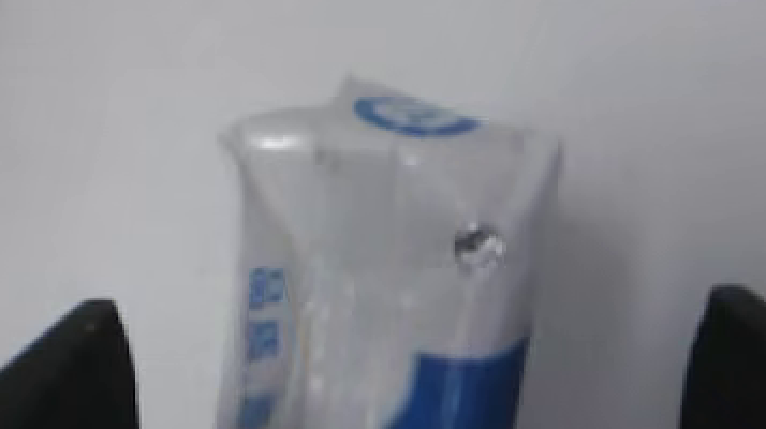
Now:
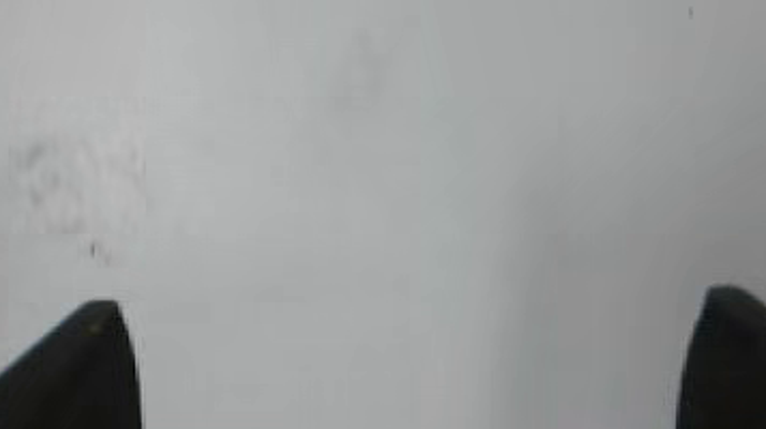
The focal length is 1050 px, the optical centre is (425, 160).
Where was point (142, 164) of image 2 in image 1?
out of view
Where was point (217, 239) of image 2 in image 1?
out of view
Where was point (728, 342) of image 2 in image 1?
on the gripper
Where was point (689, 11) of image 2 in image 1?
out of view
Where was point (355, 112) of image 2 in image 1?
out of view
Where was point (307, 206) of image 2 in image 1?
out of view
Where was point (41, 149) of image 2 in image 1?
out of view
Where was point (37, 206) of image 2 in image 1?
out of view
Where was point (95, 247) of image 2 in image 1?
out of view
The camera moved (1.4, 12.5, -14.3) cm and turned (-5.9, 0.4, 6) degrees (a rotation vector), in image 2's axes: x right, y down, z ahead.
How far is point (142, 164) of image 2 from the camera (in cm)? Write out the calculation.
In image 1: out of view, so can't triangulate
Depth ≈ 38.0 cm
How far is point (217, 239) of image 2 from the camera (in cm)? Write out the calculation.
In image 1: out of view, so can't triangulate
Depth ≈ 38.2 cm
